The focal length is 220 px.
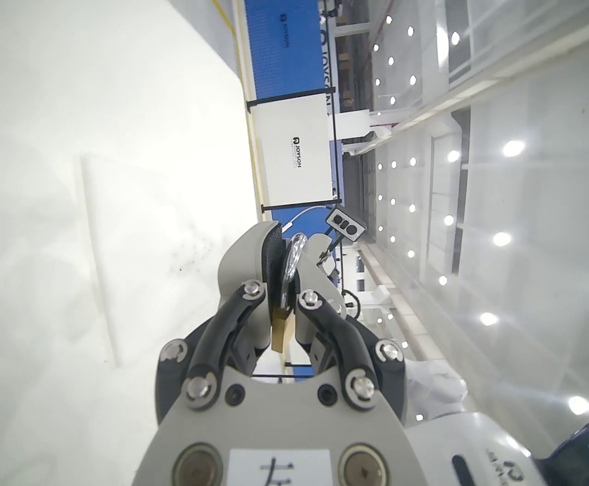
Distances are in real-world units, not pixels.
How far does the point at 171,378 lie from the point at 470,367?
6414 mm

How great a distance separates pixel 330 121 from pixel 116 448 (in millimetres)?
3125

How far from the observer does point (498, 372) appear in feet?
12.677

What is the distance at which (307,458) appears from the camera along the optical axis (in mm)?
46

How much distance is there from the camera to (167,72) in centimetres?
27.6

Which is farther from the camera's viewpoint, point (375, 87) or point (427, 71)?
point (375, 87)

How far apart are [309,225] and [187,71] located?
9.605ft

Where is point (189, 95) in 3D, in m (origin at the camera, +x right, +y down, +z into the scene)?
(-0.150, -0.227, 0.328)

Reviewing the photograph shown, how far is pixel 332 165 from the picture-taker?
9.538 feet

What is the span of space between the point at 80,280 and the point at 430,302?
262.32 inches

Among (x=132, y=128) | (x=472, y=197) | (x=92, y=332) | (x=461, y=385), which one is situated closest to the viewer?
(x=92, y=332)

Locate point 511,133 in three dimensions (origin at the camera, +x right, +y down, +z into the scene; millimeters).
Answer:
(3857, -1886, 3449)

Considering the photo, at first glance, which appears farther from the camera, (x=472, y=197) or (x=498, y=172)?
(x=472, y=197)

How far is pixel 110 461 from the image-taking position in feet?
0.592

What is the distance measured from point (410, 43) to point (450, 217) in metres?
4.062

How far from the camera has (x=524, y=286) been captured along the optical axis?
3467 mm

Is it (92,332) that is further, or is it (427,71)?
(427,71)

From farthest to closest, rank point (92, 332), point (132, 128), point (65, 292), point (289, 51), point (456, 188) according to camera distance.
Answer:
point (456, 188) > point (289, 51) > point (132, 128) > point (92, 332) > point (65, 292)

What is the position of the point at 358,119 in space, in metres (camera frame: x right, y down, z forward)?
(1.800, -3.098, 5.417)

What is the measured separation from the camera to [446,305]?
16.707 feet

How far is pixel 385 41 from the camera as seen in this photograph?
17.574 ft

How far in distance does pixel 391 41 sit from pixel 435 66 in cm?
186.8

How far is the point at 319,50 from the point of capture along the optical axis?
2437 mm
